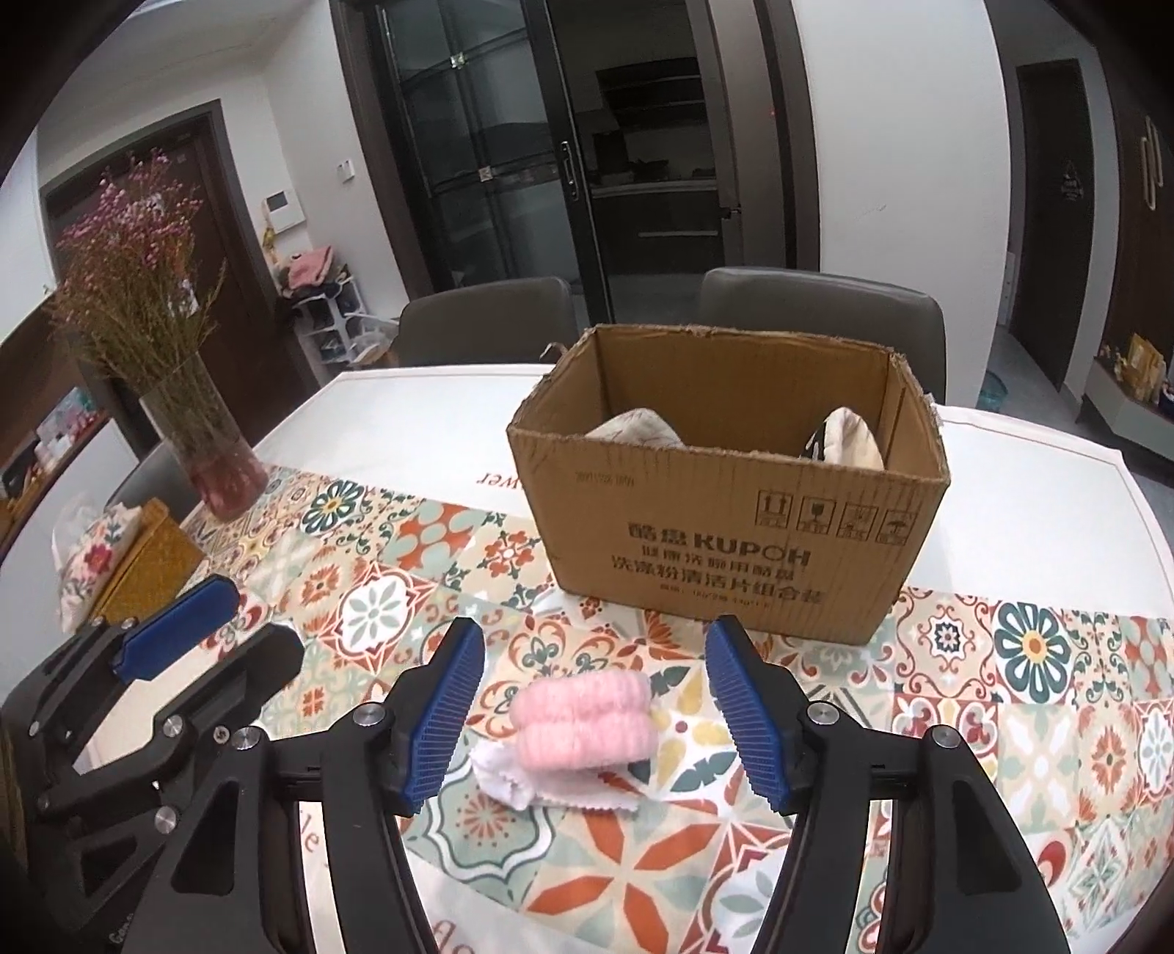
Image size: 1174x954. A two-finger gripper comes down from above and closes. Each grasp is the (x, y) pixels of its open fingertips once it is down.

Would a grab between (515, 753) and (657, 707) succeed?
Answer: No

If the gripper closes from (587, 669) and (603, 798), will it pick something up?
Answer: Yes

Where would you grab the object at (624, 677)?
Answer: [[572, 809], [592, 661]]

